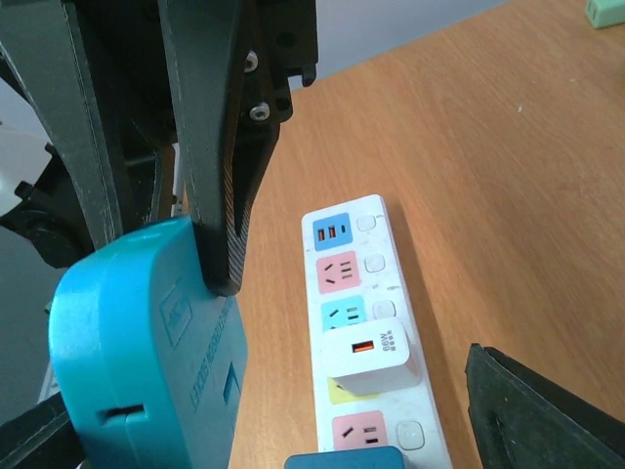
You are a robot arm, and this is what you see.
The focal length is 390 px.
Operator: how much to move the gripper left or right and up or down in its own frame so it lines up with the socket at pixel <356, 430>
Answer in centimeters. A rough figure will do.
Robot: 3 centimeters right; 15 centimeters down
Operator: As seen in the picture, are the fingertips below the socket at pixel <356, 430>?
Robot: no
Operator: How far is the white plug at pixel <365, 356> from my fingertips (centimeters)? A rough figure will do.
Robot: around 13 centimeters
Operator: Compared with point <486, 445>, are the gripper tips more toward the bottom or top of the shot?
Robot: top
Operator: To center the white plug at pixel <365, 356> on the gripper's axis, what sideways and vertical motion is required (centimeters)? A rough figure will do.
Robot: 3 centimeters right; 8 centimeters down
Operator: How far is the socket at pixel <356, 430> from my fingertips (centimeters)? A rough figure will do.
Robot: around 18 centimeters
